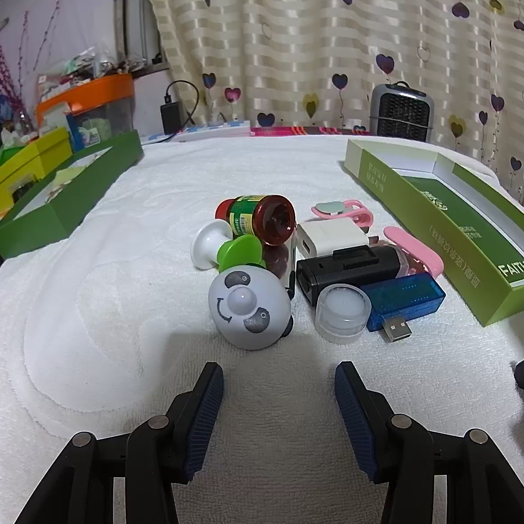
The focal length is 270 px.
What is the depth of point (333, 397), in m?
0.113
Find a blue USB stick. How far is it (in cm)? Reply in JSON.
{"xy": [409, 297], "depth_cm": 13.7}
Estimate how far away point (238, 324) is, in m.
0.126
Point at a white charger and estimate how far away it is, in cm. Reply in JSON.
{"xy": [323, 237], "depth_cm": 16.4}
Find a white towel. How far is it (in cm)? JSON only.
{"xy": [68, 343], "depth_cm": 13.0}
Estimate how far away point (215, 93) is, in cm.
55.1
